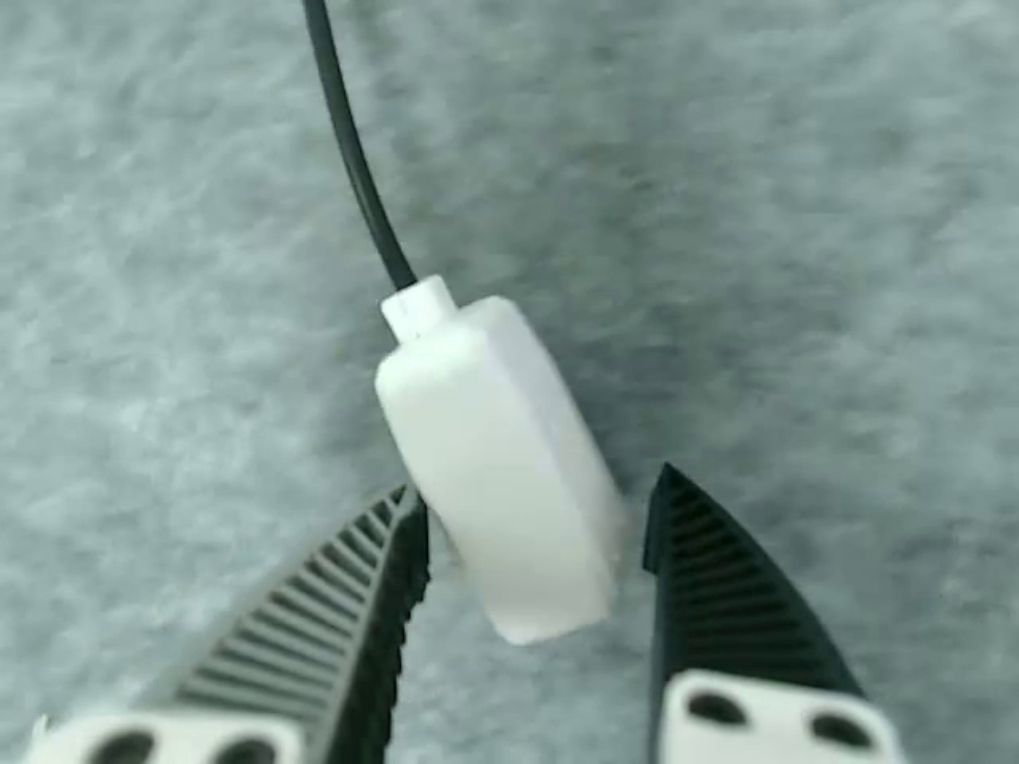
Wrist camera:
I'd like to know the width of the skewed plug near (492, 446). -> That'd be about 2.8cm.
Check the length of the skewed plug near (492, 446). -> I'd put the skewed plug near (492, 446) at 6.0cm.
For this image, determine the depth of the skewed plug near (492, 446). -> Maybe 10.9cm.
